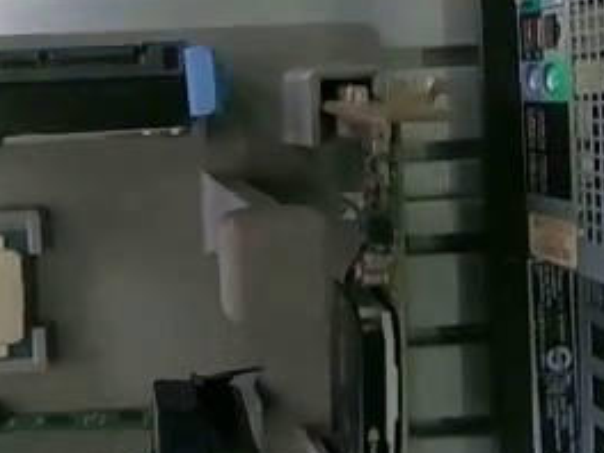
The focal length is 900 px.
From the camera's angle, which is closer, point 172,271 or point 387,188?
point 387,188

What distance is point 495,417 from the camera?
1.358 ft

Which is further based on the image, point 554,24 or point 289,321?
point 554,24

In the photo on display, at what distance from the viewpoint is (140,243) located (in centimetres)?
36.9

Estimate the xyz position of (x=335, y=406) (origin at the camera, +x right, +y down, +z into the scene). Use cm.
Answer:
(1.1, 6.8, 36.0)

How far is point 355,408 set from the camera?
1.071 feet

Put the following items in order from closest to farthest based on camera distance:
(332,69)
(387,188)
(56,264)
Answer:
(387,188) → (332,69) → (56,264)

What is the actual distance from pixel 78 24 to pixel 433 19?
0.150 meters

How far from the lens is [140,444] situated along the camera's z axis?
0.366 meters

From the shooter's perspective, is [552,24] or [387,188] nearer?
[387,188]

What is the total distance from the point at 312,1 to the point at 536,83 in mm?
95

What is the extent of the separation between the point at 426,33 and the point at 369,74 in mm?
61

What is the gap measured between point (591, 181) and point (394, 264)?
8.0 centimetres

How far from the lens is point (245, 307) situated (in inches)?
9.48

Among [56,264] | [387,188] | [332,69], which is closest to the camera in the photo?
[387,188]

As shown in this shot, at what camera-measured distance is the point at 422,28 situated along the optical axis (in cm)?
38.8

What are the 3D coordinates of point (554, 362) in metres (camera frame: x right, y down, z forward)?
(0.102, 0.055, 0.399)

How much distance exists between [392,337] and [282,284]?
85mm

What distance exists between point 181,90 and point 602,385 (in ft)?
0.780

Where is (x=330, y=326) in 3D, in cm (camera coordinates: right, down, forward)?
(1.0, 3.7, 35.8)

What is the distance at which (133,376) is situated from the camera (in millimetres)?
375

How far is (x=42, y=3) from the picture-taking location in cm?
35.6

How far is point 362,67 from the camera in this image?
1.121 feet
